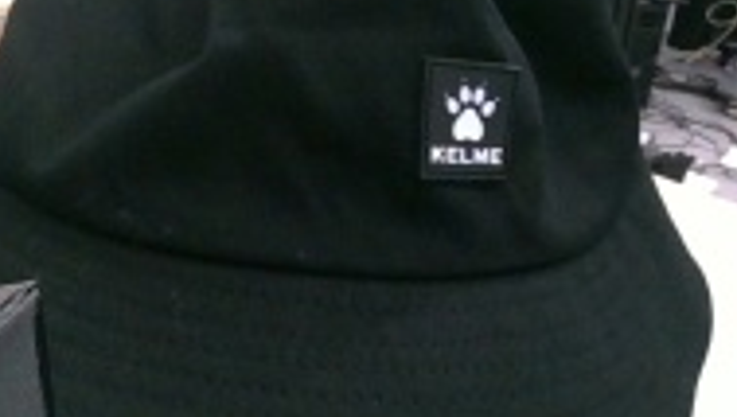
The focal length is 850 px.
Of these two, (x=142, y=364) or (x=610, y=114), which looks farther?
(x=610, y=114)

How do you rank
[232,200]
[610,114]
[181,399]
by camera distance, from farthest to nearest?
[610,114] → [232,200] → [181,399]

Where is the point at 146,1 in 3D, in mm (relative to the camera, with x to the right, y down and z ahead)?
(-60, -56, 233)

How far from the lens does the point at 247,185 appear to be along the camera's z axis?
21.7 centimetres

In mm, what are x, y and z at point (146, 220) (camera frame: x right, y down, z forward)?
(-57, 3, 216)

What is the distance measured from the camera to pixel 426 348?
8.42 inches

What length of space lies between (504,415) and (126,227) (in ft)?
0.352

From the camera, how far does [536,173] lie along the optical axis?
24.0cm

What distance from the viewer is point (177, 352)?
0.202 metres

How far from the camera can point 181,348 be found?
203 millimetres

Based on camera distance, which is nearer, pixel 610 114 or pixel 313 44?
pixel 313 44

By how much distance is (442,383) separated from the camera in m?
0.210

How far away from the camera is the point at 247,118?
0.705ft

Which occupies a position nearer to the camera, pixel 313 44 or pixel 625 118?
pixel 313 44

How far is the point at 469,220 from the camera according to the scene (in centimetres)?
22.8

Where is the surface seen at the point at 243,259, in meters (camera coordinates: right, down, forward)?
(-0.032, 0.013, 0.216)

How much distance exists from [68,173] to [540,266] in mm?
131

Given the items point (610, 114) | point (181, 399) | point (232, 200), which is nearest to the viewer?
point (181, 399)

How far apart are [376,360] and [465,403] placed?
0.025m

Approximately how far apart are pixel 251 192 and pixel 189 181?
16 mm

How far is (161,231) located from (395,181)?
6.1 centimetres

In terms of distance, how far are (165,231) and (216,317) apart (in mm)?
26

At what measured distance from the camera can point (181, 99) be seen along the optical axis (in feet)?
0.703
